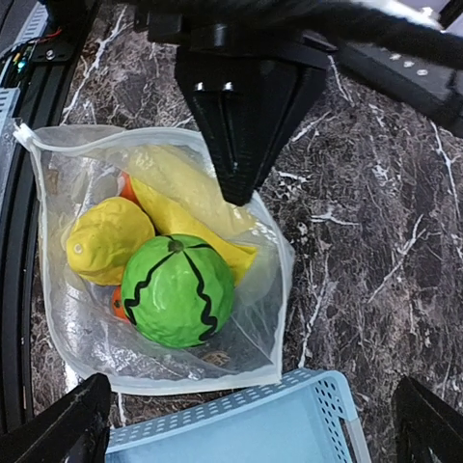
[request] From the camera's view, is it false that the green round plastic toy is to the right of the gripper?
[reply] yes
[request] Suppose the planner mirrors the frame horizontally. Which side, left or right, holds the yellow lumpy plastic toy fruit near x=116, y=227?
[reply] right
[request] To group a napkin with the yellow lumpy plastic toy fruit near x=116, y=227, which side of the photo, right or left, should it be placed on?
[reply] left
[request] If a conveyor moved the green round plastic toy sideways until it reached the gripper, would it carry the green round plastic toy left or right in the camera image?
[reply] right
